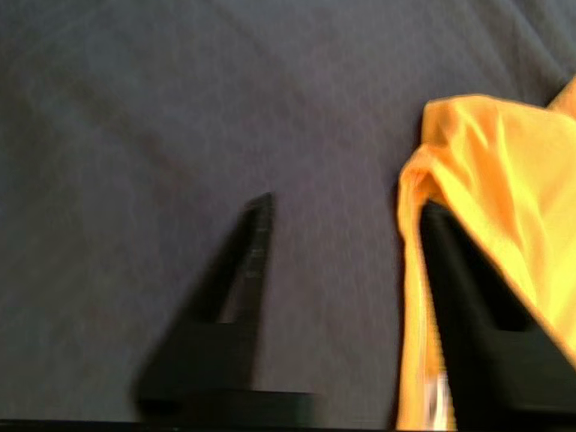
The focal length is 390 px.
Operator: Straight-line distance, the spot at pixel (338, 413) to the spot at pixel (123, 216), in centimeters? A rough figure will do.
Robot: 11 centimeters
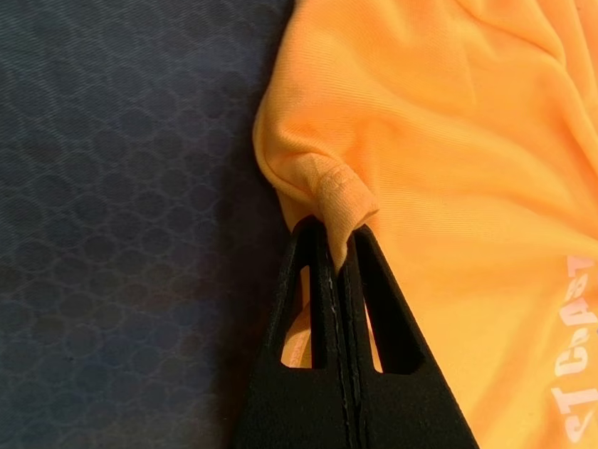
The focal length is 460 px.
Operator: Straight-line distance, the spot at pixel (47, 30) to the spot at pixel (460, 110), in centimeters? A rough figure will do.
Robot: 12 centimeters
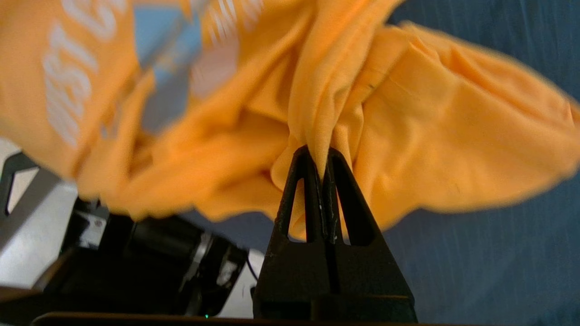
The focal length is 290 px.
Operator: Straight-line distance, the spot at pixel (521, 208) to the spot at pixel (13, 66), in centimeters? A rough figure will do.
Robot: 28 centimeters
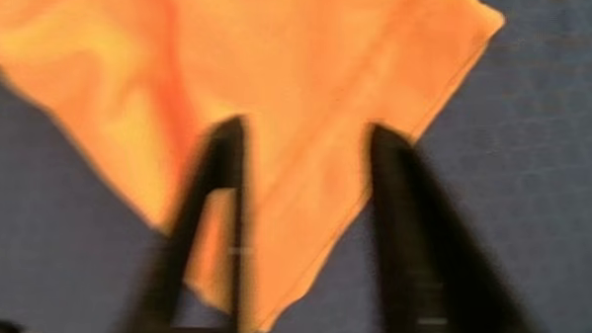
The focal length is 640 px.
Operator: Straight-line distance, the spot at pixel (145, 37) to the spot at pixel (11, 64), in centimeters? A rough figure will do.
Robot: 4 centimeters
